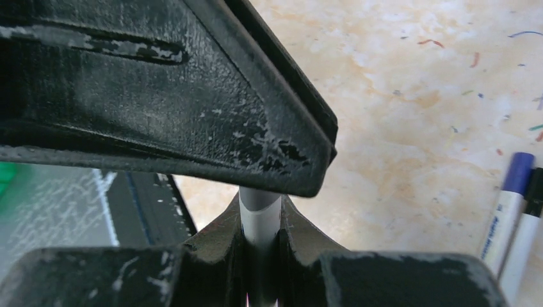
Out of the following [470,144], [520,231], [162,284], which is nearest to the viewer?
[162,284]

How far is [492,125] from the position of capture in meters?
0.217

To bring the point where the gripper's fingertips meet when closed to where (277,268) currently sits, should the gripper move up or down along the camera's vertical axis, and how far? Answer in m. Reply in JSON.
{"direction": "down", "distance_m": 0.023}

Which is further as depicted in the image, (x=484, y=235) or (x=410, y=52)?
(x=410, y=52)

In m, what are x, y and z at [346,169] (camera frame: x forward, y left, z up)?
(0.264, -0.072, -0.013)

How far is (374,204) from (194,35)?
232mm

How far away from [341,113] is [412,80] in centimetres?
7.0

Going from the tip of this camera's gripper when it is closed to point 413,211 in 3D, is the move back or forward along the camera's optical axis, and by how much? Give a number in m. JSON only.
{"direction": "forward", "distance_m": 0.080}

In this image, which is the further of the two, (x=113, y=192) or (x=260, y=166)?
(x=113, y=192)

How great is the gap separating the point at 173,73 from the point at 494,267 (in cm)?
24.0

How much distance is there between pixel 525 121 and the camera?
0.208 metres

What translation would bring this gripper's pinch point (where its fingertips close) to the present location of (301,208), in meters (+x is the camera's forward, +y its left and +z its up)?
(0.128, -0.034, -0.032)

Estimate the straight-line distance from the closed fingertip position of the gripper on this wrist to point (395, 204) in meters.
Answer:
0.143

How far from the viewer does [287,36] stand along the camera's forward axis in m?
0.338

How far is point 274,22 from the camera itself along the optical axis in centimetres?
35.3

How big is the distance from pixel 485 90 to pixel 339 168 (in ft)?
0.443

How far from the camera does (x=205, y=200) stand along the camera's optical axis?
33.8 centimetres

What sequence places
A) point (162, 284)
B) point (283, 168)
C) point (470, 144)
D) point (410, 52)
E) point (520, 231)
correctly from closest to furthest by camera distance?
1. point (162, 284)
2. point (283, 168)
3. point (520, 231)
4. point (470, 144)
5. point (410, 52)

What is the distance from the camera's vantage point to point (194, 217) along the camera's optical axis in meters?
0.340

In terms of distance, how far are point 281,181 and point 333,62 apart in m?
0.273

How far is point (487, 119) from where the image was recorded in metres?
0.220

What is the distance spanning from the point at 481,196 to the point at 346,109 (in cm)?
13.4

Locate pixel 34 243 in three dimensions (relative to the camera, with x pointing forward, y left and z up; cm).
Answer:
(48.9, 42.3, -15.7)

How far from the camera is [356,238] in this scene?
0.804 ft

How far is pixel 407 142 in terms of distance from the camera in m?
0.244

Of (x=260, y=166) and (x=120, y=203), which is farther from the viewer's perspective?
(x=120, y=203)

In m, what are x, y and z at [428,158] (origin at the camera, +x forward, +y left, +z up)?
(0.233, -0.133, -0.003)
